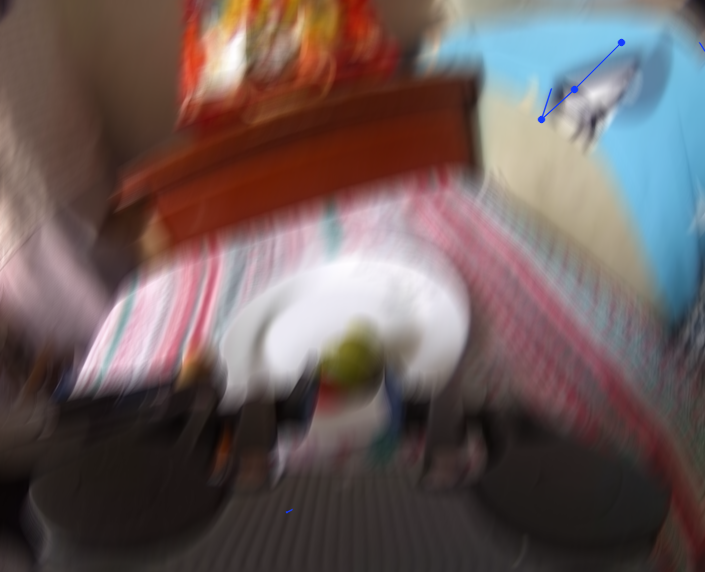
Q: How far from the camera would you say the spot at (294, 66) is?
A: about 17.7 inches
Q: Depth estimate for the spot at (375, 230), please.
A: about 14.8 inches
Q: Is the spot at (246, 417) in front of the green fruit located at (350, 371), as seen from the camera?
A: yep
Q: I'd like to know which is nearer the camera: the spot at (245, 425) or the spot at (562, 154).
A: the spot at (245, 425)
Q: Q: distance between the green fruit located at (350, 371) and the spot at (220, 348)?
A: about 6.7 inches
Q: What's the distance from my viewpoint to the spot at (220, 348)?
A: about 10.5 inches
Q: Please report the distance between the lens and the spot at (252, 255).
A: about 15.9 inches
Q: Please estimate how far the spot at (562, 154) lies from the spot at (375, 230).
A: about 8.8 inches
